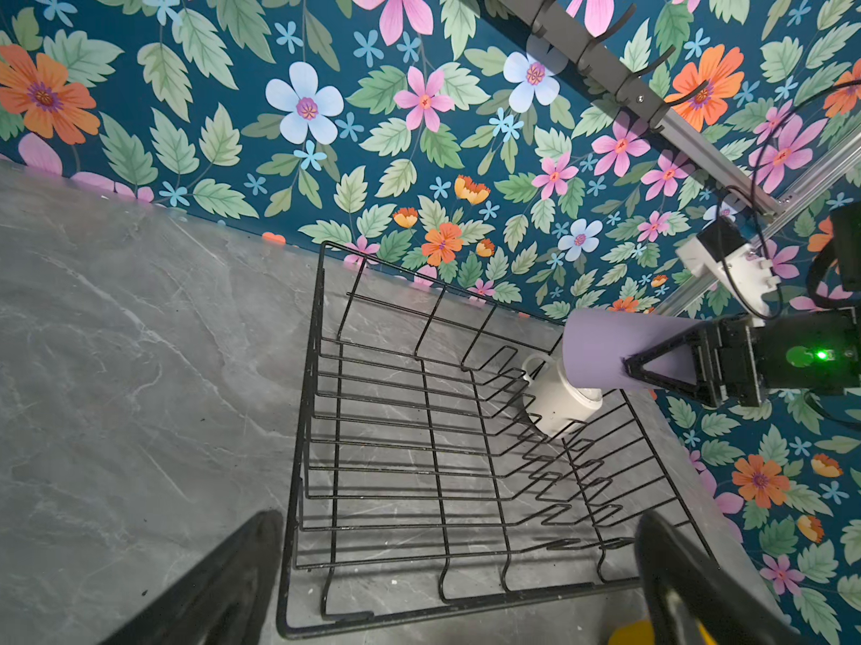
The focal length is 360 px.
Question: Give me the fingertip distance to the white mug at (x=564, y=404). Give it in centimeters. Reply in plain English.
Answer: Looks like 43.4 centimetres.

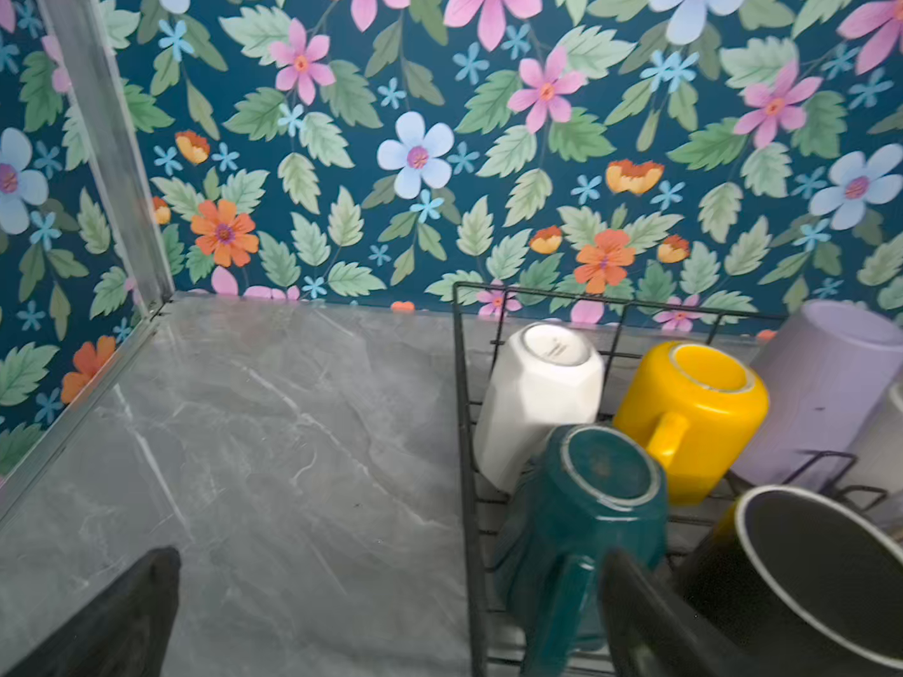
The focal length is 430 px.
Question: Give me the fingertip distance to the matte black cylindrical mug at (x=797, y=578). Give it in centimeters. Reply in plain English.
Answer: Looks like 27.9 centimetres.

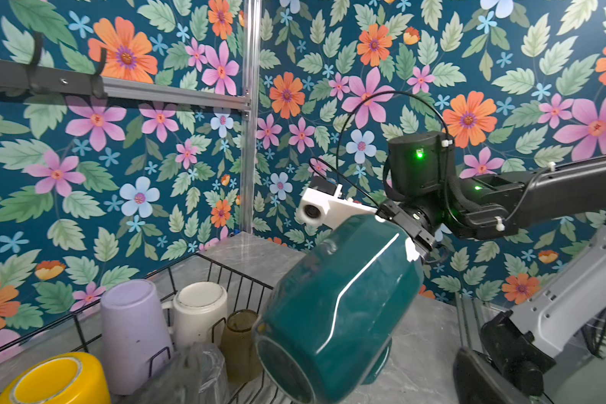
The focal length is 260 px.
Question: Give me the fingertip distance to the dark green mug at (x=341, y=300). Give it in centimeters. Reply in plain English.
Answer: Looks like 6.8 centimetres.

